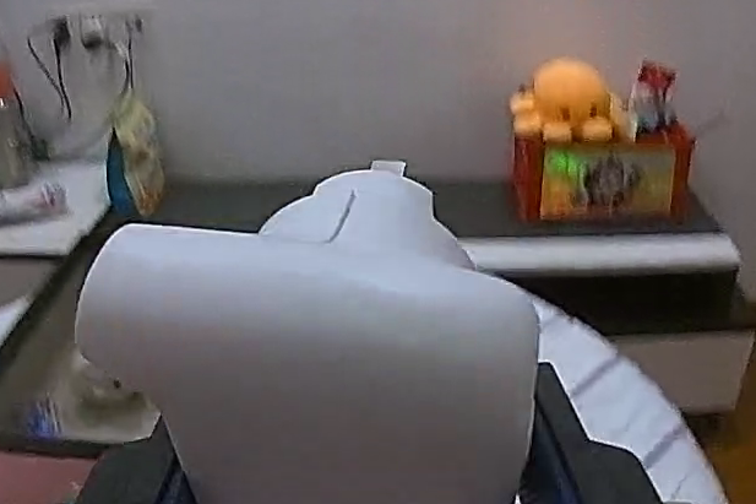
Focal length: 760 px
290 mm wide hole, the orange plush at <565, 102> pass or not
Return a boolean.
True
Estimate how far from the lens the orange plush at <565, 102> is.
Roughly 1281 mm
